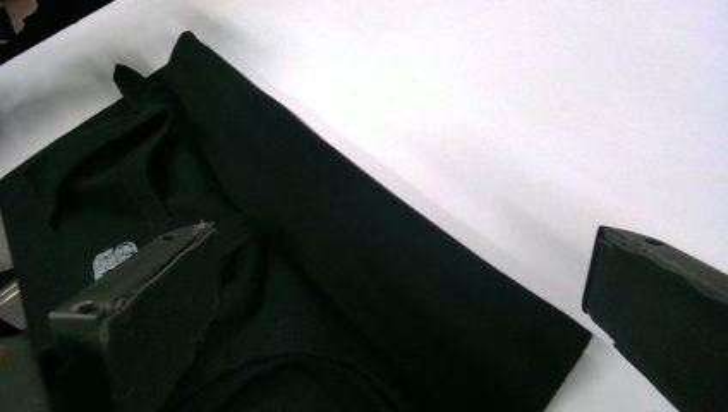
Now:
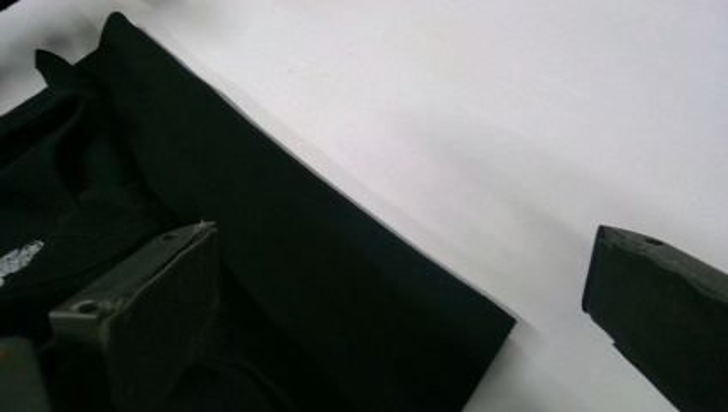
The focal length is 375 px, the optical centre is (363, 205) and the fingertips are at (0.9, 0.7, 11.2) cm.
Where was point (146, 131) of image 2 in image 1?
[222, 144]
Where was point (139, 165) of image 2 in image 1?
[217, 176]
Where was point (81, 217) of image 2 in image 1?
[168, 221]
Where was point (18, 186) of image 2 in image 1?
[113, 191]
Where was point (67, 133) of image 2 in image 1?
[157, 144]
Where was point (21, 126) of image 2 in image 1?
[119, 136]
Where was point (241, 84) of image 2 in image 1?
[310, 104]
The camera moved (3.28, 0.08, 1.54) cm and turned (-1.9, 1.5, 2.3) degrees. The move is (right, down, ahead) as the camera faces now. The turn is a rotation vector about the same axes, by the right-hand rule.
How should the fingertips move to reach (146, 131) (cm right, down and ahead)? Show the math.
Same point in image 1: (222, 144)
Lens distortion: small
Without the rotation = (222, 144) rotated by (1.9, -1.5, -2.3) degrees = (207, 136)
Disparity in x = 207 - 146 = 61 px
Pixels from centre = 207 - 363 = -156 px
Depth = (focal length × move right - pixels from centre × move ahead) / disparity = (375 × 3.28 - (-156) × 1.54) / 61 = (1230 - (-240.24)) / 61 = 1470.24 / 61 = 24.1 cm
Right of the camera ≈ -14.1 cm
Down from the camera ≈ -4.8 cm
Offset = (right, down, depth) - fingertips = (-14.1, -4.8, 24.1) - (0.9, 0.7, 11.2) = (-15.0, -5.5, 12.9) cm
Between the fingers? no
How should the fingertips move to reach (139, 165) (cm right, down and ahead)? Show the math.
Same point in image 1: (217, 176)
Lens distortion: small
Without the rotation = (217, 176) rotated by (1.9, -1.5, -2.3) degrees = (204, 169)
Disparity in x = 204 - 139 = 65 px
Pixels from centre = 204 - 363 = -159 px
Depth = (focal length × move right - pixels from centre × move ahead) / disparity = (375 × 3.28 - (-159) × 1.54) / 65 = (1230 - (-244.86)) / 65 = 1474.86 / 65 = 22.7 cm
Right of the camera = (x - centre x) × depth / focal length = (139 - 363) × 22.7 / 375 = -13.6 cm
Down from the camera = (y - centre y) × depth / focal length = (165 - 205) × 22.7 / 375 = -2.4 cm
Offset = (right, down, depth) - fingertips = (-13.6, -2.4, 22.7) - (0.9, 0.7, 11.2) = (-14.5, -3.1, 11.5) cm
Between the fingers? no
